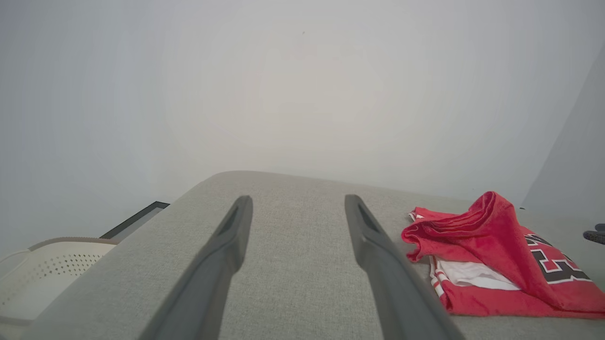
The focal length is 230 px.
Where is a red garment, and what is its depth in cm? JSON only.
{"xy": [479, 236], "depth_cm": 29.3}
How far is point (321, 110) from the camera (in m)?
0.746
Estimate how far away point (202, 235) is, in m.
0.344
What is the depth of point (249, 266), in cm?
29.4
